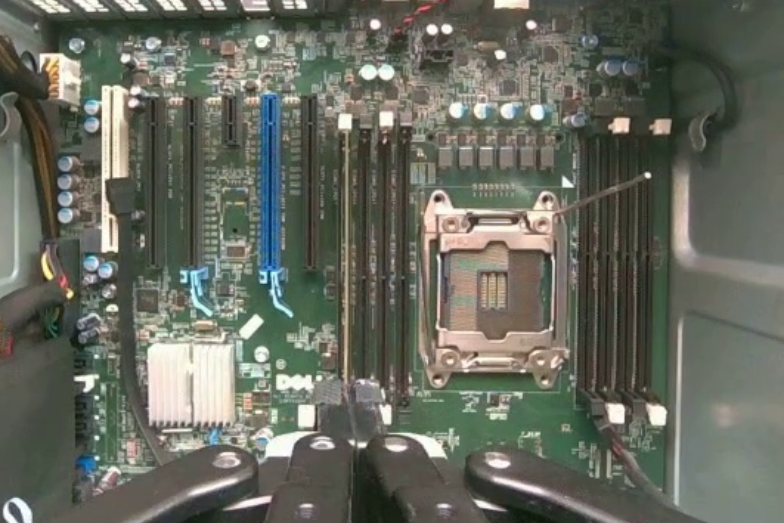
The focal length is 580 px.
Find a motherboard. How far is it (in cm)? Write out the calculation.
Pixel: (362, 186)
Endpoints: (62, 224), (667, 229)
Size in pixels = sqrt((667 - 62)^2 + (229 - 224)^2) = 605 px
True size: about 32.0 cm
Distance = focal length * true size / size in pixels = 580 * 32.0 / 605 = 30.7 cm
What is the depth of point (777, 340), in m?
0.231
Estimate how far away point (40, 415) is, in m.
0.256
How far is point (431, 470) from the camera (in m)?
0.100
